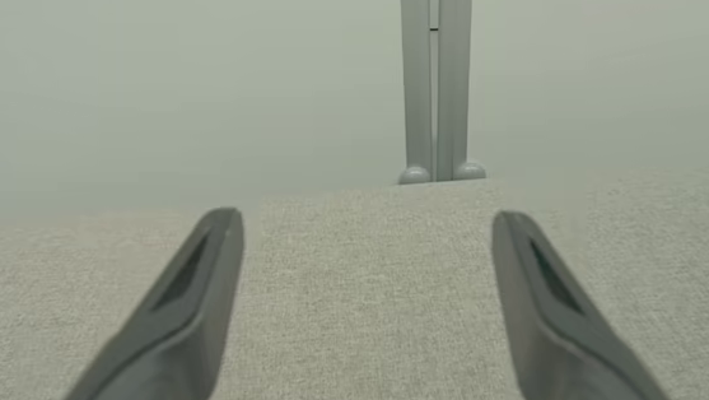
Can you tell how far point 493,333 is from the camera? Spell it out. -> three hundred one millimetres
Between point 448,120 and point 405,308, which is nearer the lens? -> point 405,308
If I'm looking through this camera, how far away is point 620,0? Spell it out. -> seven hundred thirteen millimetres
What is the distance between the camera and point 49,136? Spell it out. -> seven hundred forty-six millimetres
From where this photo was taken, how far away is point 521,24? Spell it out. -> seven hundred twenty millimetres
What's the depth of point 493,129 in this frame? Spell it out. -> seven hundred eighty millimetres
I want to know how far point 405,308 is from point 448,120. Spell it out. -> four hundred eighty-four millimetres
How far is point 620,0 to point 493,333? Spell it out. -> five hundred sixty millimetres
